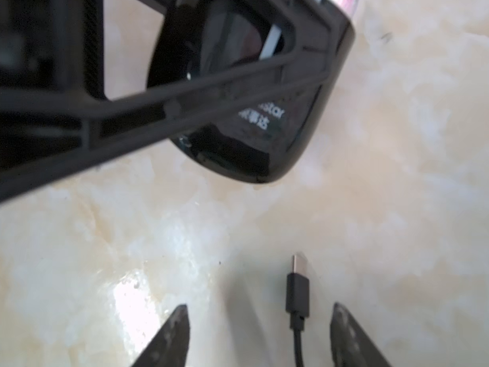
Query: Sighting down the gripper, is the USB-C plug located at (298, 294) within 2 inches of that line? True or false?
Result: True
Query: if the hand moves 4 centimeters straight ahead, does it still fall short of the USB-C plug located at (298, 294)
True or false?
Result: False
